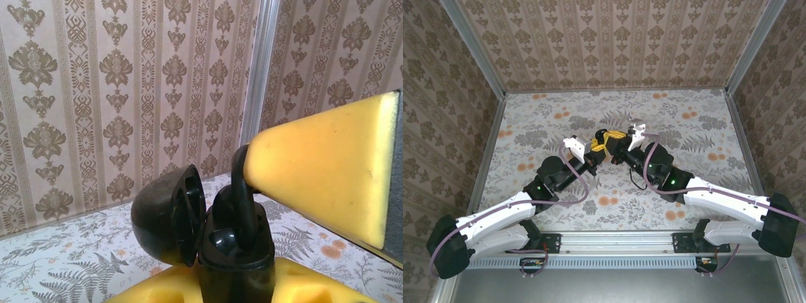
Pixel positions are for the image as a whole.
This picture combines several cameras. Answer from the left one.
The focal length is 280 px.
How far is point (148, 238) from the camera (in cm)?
6.7
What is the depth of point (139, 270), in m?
0.470
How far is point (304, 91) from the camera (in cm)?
76.6
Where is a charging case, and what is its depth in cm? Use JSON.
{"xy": [235, 275], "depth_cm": 6.4}
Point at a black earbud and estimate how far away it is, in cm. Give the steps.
Location: (244, 196)
Edge pixels: (237, 149), (249, 247)
Apparent span = sqrt((249 - 237)**2 + (247 - 149)**2) = 99 px
True span ~ 3.0 cm
Depth = focal length * true span / apparent span = 280 * 3.0 / 99 = 8.5 cm
